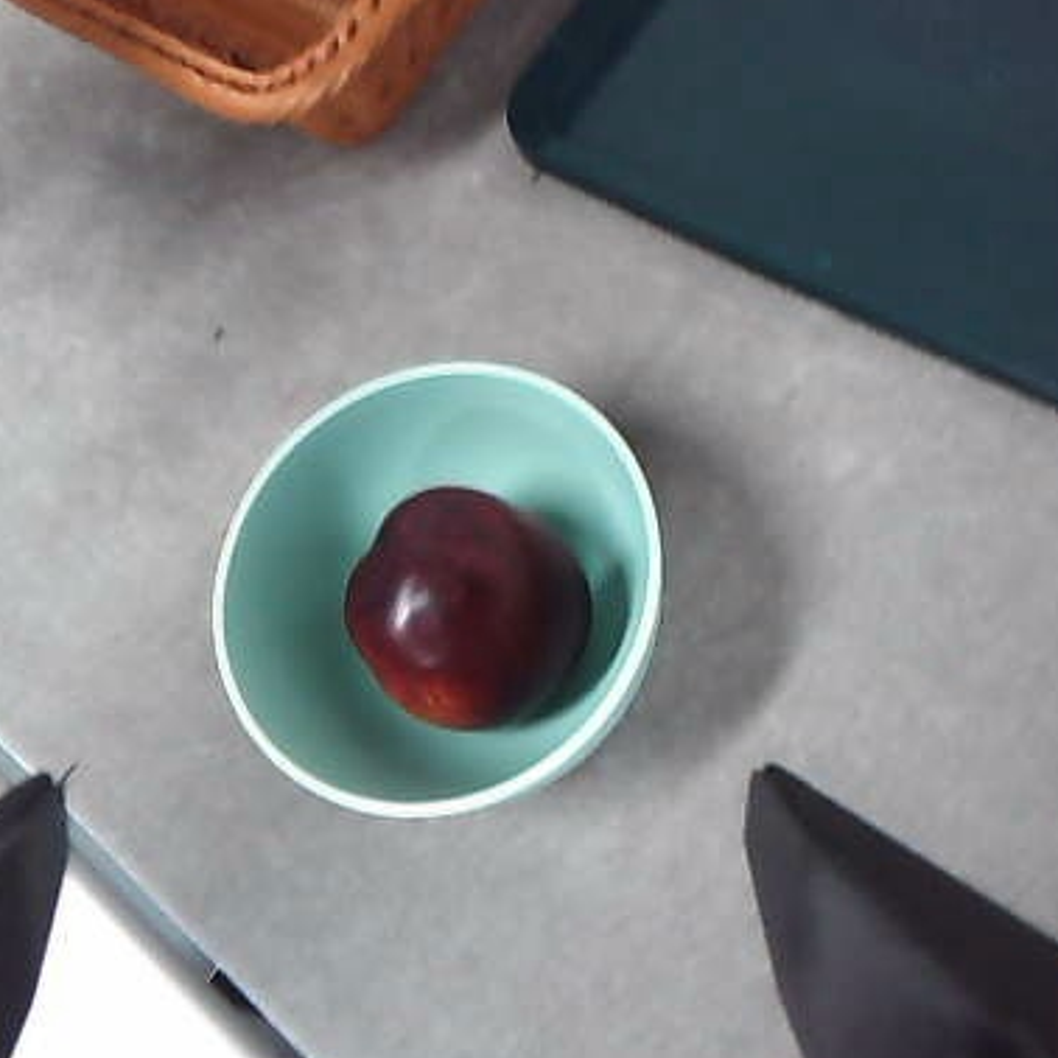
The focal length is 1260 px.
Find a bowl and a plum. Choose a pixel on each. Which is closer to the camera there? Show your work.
Bowl: at (286, 653), depth ≈ 34.8 cm
Plum: at (463, 605), depth ≈ 30.6 cm
Compare the depths: 30.6 < 34.8
Closer to the camera: plum
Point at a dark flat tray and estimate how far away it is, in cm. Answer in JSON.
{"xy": [944, 118], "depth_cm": 36.6}
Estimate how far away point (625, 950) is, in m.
0.32
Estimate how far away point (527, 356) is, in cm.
39.3
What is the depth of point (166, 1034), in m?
0.35
